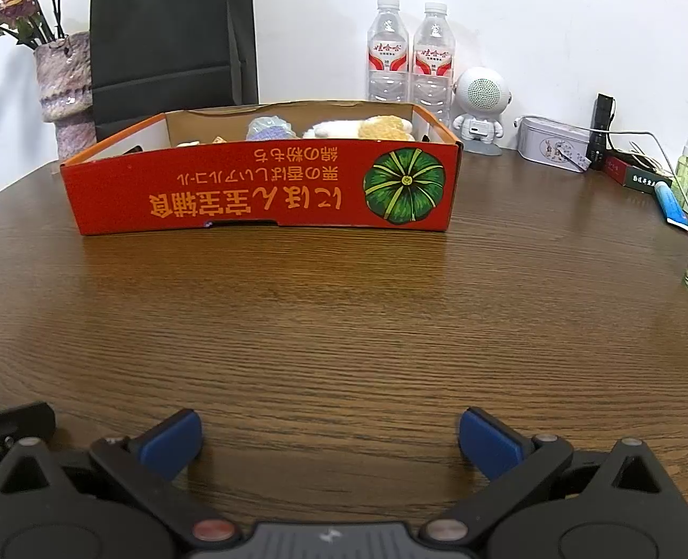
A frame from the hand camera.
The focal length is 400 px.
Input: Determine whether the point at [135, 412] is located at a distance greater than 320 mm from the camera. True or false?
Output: False
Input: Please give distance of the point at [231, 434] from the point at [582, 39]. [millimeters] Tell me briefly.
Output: approx 704 mm
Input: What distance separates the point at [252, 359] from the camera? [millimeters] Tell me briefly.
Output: The depth is 180 mm.
